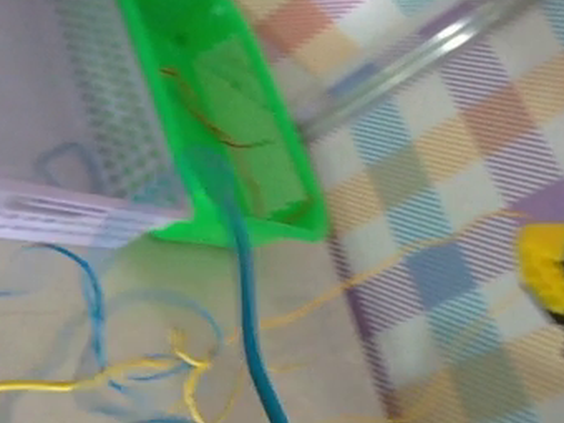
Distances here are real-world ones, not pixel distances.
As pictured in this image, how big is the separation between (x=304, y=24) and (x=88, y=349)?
2.019 feet

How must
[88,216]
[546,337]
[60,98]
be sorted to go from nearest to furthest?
[88,216] → [60,98] → [546,337]

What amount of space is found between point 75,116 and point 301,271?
36.8 cm

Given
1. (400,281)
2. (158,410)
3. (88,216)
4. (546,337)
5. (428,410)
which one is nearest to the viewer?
(88,216)

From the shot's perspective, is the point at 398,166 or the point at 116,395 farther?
the point at 398,166

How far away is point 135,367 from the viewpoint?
517 mm

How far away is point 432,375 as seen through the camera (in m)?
0.921

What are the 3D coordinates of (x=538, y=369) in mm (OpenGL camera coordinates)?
(339, -208, -844)

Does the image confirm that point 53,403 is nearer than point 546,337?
Yes

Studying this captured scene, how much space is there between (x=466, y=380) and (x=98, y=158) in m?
0.590

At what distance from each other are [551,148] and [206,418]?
635mm

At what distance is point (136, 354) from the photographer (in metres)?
0.526

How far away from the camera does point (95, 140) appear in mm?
595

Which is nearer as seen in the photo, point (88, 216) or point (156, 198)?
point (88, 216)

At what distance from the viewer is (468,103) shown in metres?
1.008

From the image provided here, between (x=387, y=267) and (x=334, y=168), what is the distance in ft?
0.676

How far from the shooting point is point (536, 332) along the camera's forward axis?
2.815ft

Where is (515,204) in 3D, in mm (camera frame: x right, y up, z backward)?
(335, 10, -924)

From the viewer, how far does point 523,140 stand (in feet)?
3.094

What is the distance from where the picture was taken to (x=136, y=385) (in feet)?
1.670

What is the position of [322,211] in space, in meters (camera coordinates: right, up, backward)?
(0.047, 0.000, -0.748)

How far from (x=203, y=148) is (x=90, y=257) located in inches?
10.64

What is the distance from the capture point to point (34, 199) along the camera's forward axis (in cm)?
41.0
